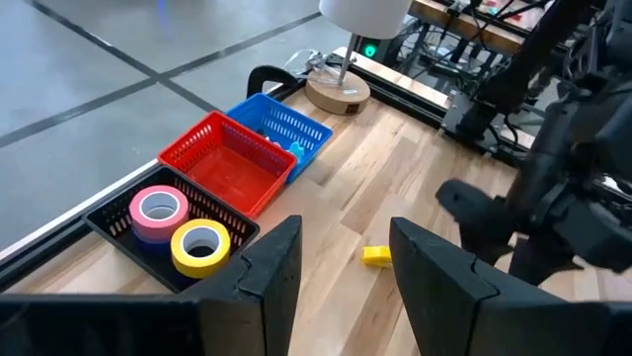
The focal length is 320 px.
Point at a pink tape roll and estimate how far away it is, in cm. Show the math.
Location: (159, 207)
Edge pixels: (138, 233), (176, 190)
Size in pixels = √((176 − 138)² + (233 − 190)²) = 57 px
Real size ≈ 6.2 cm
Distance from the camera = focal length × real size / size in pixels = 320 × 6.2 / 57 = 34.8 cm
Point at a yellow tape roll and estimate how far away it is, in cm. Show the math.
Location: (202, 232)
Edge pixels: (171, 248), (229, 248)
Size in pixels = 229 − 171 = 58 px
Real size ≈ 5.9 cm
Distance from the camera = focal length × real size / size in pixels = 320 × 5.9 / 58 = 32.6 cm
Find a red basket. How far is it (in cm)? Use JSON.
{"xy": [229, 159], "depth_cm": 49.4}
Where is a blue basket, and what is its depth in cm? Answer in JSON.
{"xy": [262, 114], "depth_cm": 57.0}
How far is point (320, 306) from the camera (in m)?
0.380
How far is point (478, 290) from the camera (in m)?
0.061
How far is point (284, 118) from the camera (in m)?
0.554
